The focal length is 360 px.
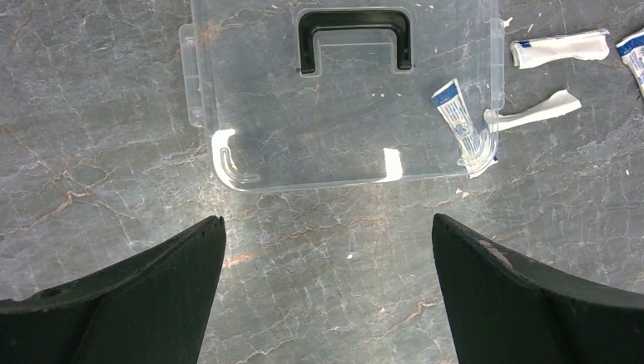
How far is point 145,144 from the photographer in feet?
0.860

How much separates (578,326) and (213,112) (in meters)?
0.250

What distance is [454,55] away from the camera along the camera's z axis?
11.07 inches

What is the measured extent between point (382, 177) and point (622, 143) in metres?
0.228

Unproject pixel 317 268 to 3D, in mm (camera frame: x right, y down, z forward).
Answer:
(-4, 70, 295)

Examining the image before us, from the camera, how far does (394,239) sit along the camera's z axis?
11.82 inches

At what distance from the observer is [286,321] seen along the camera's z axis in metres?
0.299

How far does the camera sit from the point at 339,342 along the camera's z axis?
0.309m

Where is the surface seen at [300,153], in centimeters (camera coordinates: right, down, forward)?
(-1.6, -2.2, 27.8)

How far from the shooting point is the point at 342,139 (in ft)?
0.921

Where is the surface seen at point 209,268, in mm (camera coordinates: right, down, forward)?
(-40, 31, 130)

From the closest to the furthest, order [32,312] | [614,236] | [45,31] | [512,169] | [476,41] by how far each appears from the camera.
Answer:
[32,312]
[45,31]
[476,41]
[512,169]
[614,236]

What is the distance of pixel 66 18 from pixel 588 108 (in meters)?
0.412

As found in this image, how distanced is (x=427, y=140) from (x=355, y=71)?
0.080m

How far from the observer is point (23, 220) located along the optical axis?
260 millimetres

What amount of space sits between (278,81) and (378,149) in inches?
3.68

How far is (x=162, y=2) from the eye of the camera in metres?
0.248

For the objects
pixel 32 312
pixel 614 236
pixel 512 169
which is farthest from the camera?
pixel 614 236

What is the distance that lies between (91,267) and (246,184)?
13.0 centimetres

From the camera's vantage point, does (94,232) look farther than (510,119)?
No

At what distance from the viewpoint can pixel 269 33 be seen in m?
0.261

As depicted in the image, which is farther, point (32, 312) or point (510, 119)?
point (510, 119)

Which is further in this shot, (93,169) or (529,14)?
(529,14)
